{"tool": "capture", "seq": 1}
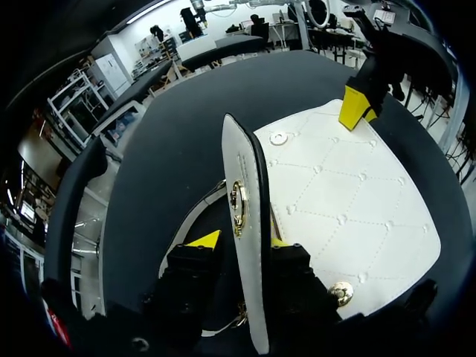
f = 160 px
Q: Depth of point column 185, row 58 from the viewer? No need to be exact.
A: Around 1015 mm.
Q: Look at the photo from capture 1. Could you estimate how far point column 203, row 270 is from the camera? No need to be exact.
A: Close to 77 mm.
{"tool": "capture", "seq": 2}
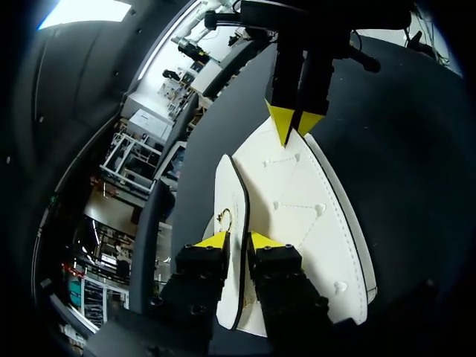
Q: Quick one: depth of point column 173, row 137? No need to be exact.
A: Maybe 1559 mm.
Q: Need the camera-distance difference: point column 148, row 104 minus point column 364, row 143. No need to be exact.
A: 4322 mm behind.
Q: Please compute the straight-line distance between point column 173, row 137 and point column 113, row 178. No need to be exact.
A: About 2311 mm.
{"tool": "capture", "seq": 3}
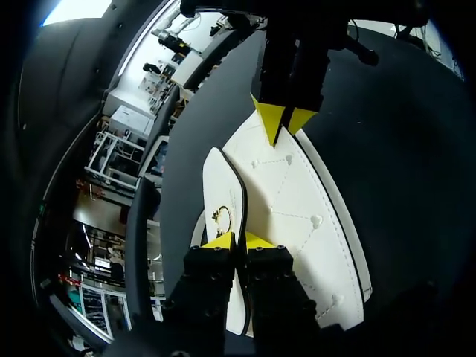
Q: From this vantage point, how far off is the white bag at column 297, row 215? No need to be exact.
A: I'd estimate 97 mm.
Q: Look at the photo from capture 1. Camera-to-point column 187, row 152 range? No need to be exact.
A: 258 mm, roughly.
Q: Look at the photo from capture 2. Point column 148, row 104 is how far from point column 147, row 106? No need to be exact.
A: Estimated: 103 mm.
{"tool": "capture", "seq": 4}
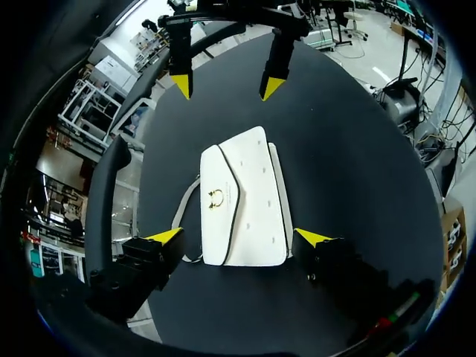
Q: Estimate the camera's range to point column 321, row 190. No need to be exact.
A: Approximately 219 mm.
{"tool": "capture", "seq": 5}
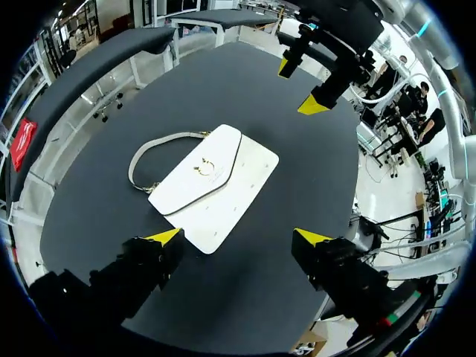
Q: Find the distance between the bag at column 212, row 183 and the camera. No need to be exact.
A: About 231 mm from the camera.
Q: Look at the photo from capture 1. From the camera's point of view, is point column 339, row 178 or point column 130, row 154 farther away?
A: Point column 130, row 154 is deeper.
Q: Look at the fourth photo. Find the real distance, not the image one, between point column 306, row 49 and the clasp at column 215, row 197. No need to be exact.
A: My estimate is 519 mm.
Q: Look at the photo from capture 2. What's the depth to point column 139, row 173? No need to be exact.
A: I'd estimate 3316 mm.
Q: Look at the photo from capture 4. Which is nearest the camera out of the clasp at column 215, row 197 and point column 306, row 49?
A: The clasp at column 215, row 197 is the nearer one.
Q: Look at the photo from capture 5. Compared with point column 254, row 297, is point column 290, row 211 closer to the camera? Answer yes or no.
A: no
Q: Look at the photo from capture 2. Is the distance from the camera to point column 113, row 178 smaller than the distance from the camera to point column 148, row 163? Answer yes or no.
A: yes
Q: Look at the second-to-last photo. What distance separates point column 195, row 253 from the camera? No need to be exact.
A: 281 mm.
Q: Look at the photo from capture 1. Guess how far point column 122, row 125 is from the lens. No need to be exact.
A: I'd estimate 2798 mm.
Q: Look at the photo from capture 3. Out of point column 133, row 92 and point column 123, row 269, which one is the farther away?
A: That's point column 133, row 92.
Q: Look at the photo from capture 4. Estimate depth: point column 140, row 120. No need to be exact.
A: Its depth is about 3140 mm.
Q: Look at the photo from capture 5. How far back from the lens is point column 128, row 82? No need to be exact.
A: Looks like 1196 mm.
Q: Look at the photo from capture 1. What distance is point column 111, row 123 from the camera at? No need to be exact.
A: About 1093 mm.
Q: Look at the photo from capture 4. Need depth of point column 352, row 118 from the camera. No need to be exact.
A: I'd say 225 mm.
